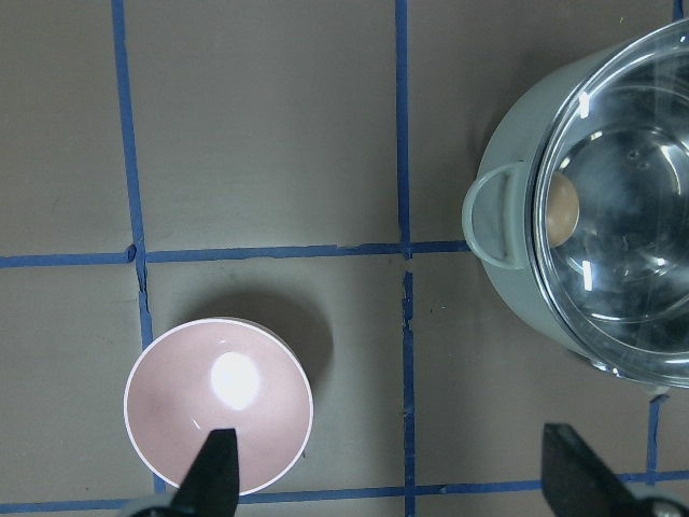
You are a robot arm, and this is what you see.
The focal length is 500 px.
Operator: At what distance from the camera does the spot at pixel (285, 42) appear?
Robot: 16.8 inches
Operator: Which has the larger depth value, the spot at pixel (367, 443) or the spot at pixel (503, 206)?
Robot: the spot at pixel (367, 443)
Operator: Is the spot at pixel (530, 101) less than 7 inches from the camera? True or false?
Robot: false
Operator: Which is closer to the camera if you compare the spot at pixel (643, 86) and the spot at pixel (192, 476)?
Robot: the spot at pixel (192, 476)
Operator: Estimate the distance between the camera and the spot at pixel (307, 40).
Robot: 16.8 inches
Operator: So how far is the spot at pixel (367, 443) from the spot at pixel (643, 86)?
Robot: 15.2 inches
